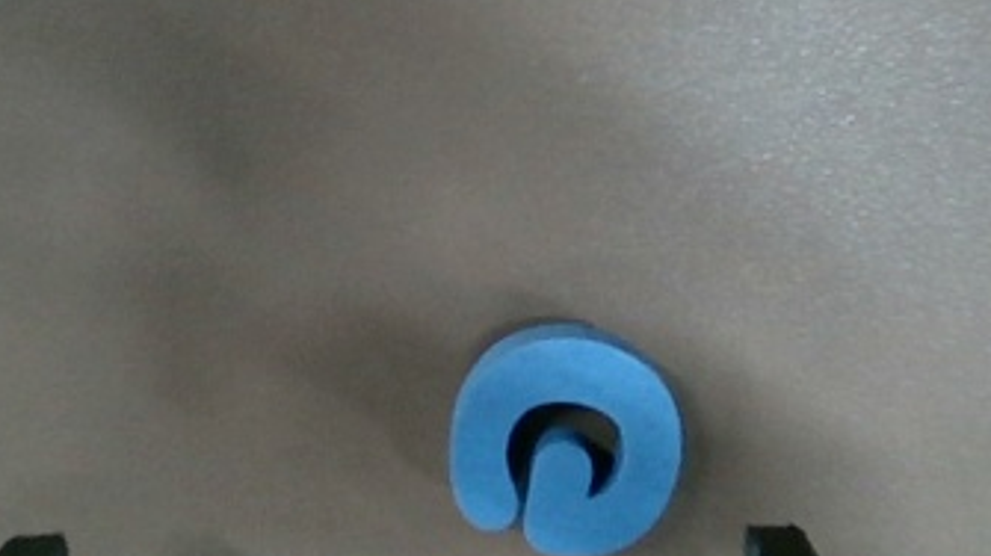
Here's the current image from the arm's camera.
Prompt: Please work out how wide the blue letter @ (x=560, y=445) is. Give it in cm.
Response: That'd be about 3.3 cm.

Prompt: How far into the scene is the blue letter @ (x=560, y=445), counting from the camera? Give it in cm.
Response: About 15.4 cm.

